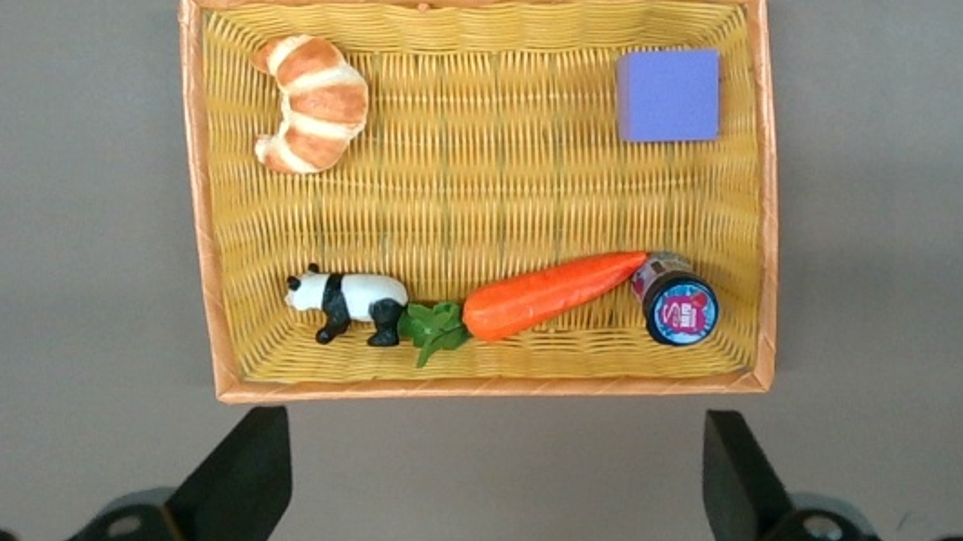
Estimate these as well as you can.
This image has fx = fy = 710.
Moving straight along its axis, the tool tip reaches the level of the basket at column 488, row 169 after 380 millimeters.
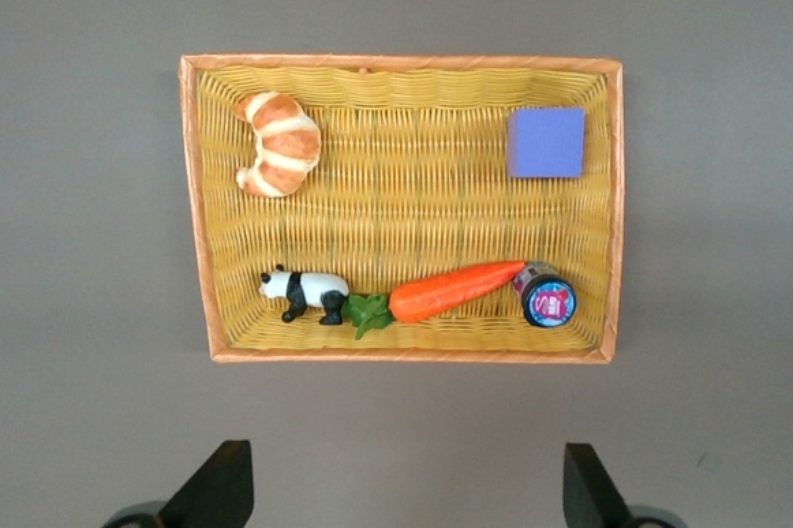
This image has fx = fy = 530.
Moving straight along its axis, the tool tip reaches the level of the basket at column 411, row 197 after 392 millimeters.
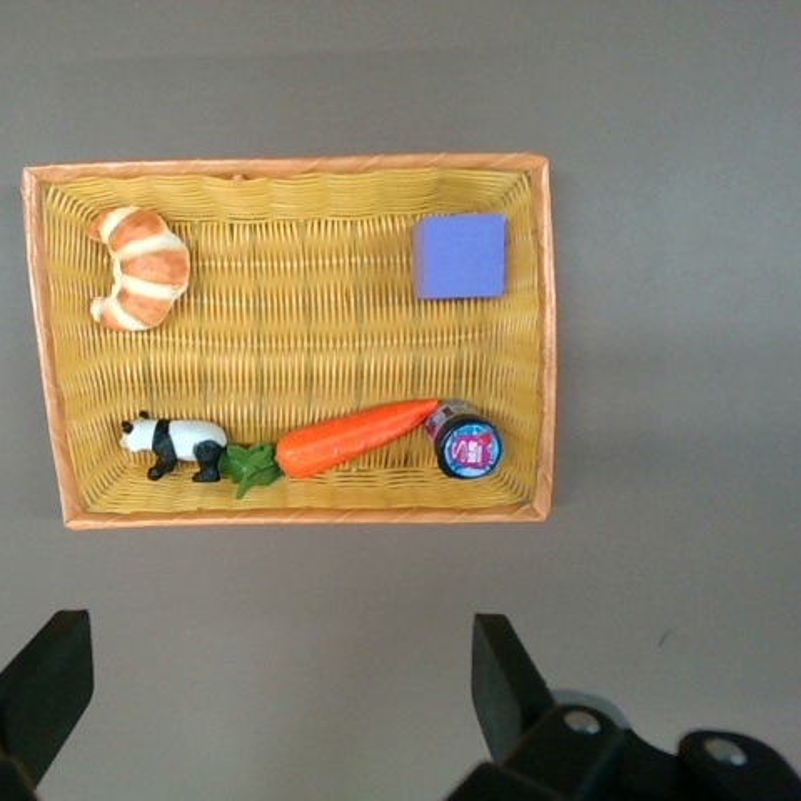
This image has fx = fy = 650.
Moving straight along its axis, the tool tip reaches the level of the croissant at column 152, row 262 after 350 millimeters.
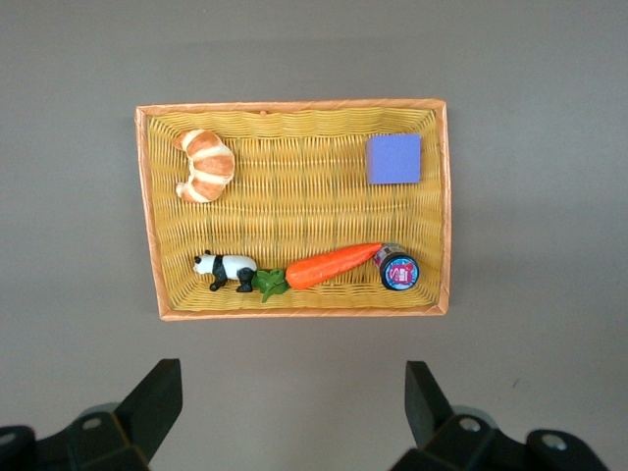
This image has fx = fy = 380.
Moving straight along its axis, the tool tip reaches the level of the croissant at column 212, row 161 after 346 millimeters.
